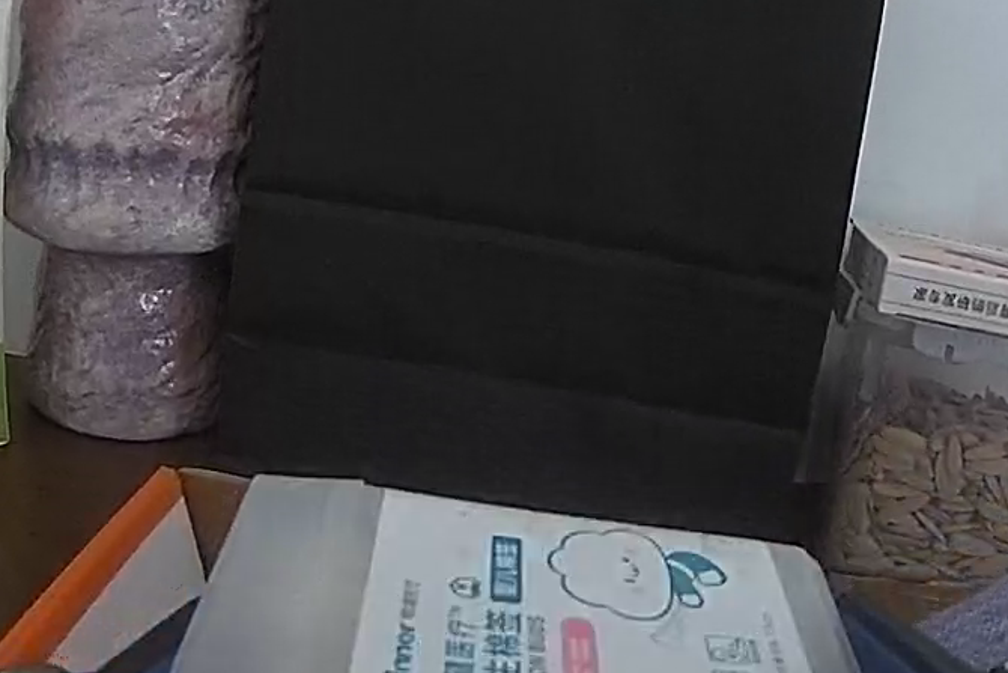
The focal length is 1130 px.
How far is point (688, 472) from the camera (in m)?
0.479
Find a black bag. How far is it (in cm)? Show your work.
Pixel: (570, 27)
Endpoints: (273, 0), (866, 91)
Span in the image = sqrt((866 - 273)^2 + (91 - 0)^2) = 600 px
Physical span ≈ 24.8 cm
Depth = focal length * physical span / span in the image = 1130 * 24.8 / 600 = 46.7 cm
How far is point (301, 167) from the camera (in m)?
0.466
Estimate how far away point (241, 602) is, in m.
0.115
